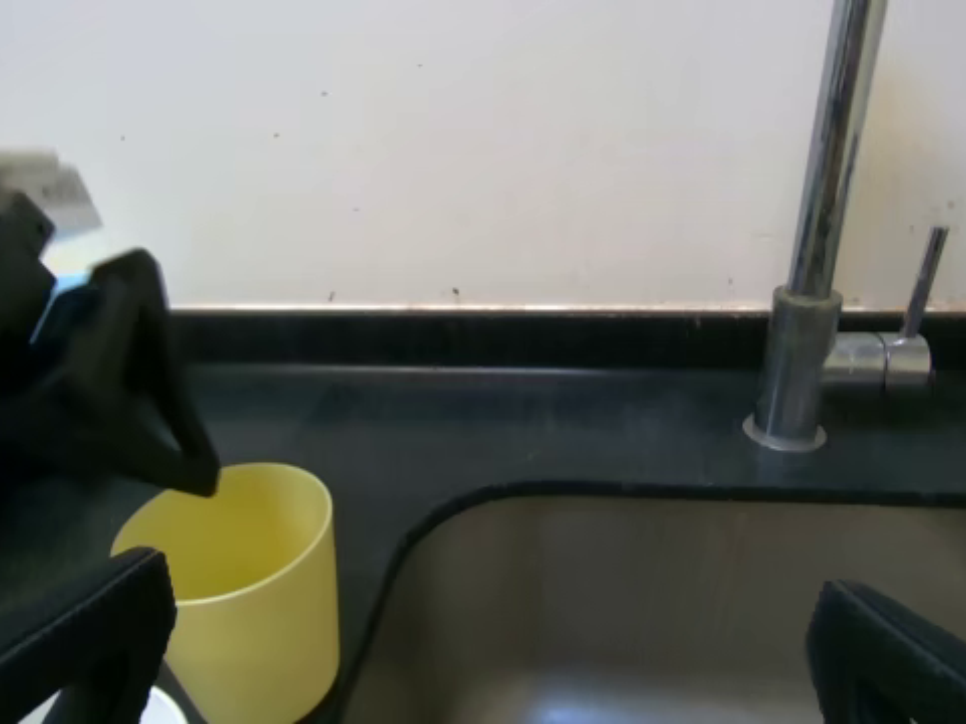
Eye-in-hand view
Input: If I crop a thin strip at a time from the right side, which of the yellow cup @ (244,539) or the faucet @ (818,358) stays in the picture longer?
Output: the yellow cup
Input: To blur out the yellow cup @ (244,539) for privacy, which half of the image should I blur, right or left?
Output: left
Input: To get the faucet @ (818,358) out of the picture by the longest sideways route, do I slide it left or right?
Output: left
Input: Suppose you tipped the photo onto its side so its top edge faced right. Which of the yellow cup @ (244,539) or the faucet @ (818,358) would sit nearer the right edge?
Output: the faucet
